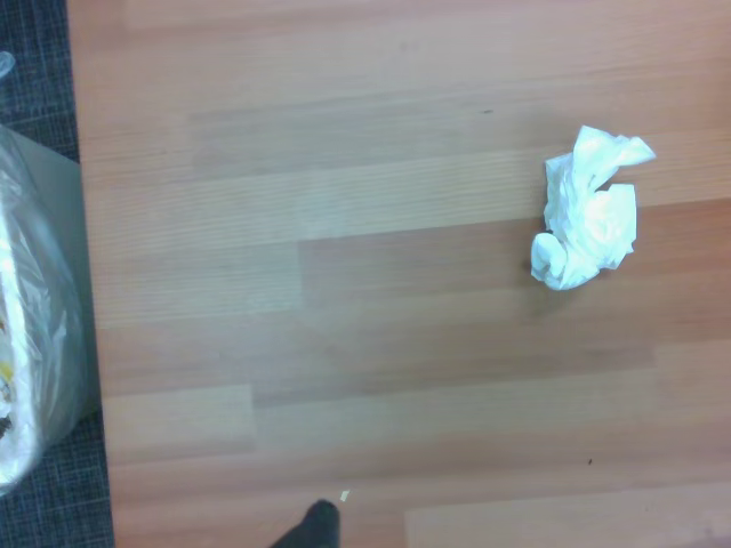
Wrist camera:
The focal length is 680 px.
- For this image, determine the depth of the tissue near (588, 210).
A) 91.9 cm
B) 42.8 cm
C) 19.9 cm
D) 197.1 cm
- B
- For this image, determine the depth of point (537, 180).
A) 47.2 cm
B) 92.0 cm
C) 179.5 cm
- A
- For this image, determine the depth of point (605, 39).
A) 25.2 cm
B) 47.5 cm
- B
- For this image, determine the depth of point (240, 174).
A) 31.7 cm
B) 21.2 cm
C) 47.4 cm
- C
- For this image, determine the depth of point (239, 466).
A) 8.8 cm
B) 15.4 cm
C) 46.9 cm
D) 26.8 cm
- C
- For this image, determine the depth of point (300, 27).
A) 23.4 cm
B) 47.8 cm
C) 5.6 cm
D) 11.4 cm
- B
